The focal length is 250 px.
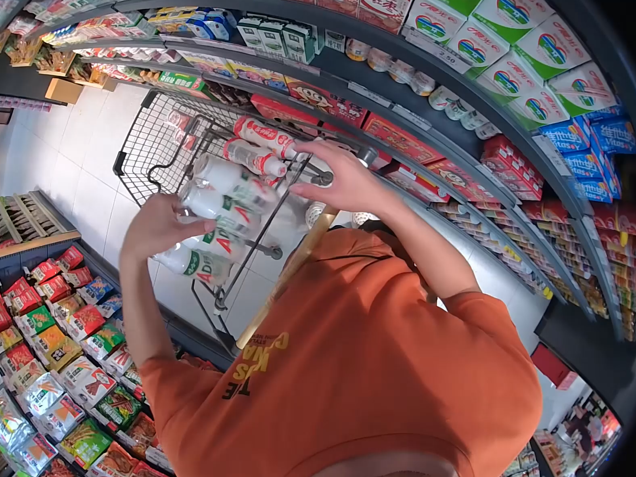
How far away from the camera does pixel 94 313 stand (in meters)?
1.09

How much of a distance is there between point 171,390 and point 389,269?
0.38m

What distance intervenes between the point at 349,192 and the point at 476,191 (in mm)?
686

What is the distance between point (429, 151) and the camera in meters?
0.69

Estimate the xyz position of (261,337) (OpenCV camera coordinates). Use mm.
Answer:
(-76, 136, 319)

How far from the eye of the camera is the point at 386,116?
0.61 meters

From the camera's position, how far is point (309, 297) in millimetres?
366

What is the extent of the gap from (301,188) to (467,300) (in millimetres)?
308

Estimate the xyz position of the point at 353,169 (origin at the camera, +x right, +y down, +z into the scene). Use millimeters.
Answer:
(48, -91, 322)

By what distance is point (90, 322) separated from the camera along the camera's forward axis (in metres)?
0.99

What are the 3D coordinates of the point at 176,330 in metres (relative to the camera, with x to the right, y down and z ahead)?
(-0.941, 0.627, 1.400)

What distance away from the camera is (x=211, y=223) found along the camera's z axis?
1.115 ft

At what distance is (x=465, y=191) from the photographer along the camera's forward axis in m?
0.81

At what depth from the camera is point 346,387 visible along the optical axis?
0.20 m

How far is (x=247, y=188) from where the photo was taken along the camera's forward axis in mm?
353

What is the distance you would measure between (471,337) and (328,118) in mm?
849

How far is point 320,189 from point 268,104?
2.540 ft

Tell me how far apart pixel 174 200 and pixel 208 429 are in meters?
0.29
